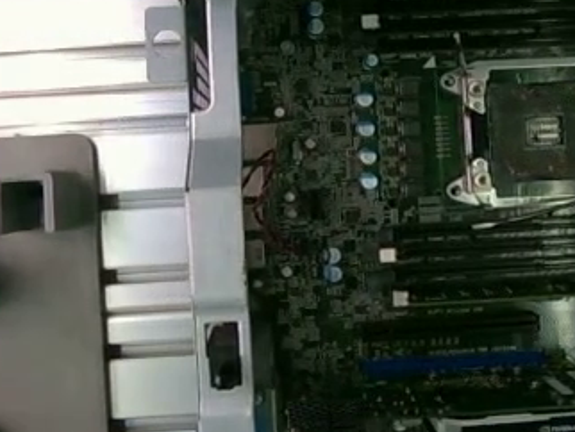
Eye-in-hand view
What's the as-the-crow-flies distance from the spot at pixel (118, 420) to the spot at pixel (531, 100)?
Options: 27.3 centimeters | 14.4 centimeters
27.3 centimeters
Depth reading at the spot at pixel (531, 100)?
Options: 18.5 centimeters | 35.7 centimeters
35.7 centimeters
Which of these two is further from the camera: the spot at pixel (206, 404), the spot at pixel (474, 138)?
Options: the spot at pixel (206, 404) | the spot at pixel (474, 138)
the spot at pixel (474, 138)
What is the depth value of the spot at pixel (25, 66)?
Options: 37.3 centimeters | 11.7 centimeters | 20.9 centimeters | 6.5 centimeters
37.3 centimeters
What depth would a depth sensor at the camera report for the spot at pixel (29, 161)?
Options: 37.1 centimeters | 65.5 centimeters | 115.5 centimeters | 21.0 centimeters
37.1 centimeters
